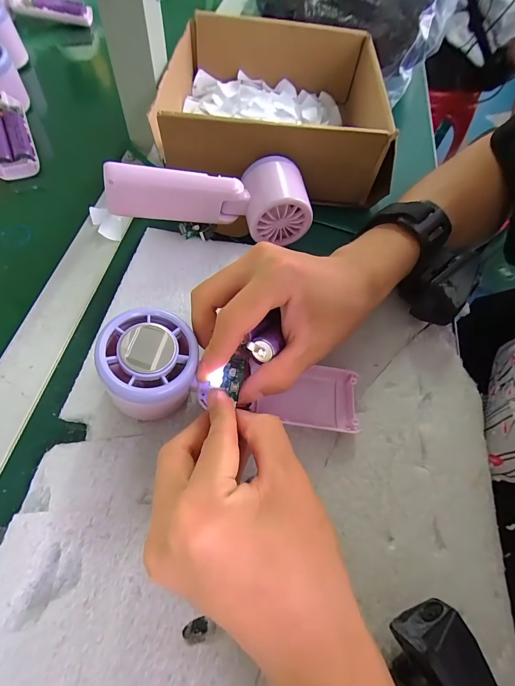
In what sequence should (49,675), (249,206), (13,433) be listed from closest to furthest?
1. (49,675)
2. (13,433)
3. (249,206)

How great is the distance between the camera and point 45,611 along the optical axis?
169 mm

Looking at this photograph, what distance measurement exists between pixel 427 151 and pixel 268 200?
1.373 ft

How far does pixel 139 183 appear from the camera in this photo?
0.815 feet

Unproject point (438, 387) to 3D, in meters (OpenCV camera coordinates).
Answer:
(0.129, 0.032, 0.248)

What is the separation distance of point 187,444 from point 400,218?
0.213 m

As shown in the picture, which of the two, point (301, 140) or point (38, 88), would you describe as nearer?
point (301, 140)

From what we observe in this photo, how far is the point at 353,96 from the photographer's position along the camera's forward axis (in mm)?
426

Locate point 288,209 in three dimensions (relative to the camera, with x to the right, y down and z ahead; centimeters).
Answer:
(2.5, -11.0, 28.0)

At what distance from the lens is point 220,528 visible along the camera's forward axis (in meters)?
0.124

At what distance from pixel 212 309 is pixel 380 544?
16.8 centimetres

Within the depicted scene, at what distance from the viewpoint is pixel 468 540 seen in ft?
0.667

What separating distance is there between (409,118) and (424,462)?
1.557ft

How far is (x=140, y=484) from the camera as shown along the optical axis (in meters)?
0.202

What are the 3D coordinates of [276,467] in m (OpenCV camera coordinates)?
(0.009, 0.057, 0.153)

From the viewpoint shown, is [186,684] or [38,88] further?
[38,88]

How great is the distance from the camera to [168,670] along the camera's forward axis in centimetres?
16.3

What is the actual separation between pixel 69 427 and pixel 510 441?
287 millimetres

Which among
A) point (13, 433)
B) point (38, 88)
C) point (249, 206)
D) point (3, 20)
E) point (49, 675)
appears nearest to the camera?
point (49, 675)

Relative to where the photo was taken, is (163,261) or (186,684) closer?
(186,684)

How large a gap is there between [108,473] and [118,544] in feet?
0.128

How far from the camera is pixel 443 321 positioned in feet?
0.831

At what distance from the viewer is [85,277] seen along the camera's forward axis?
28.2 cm
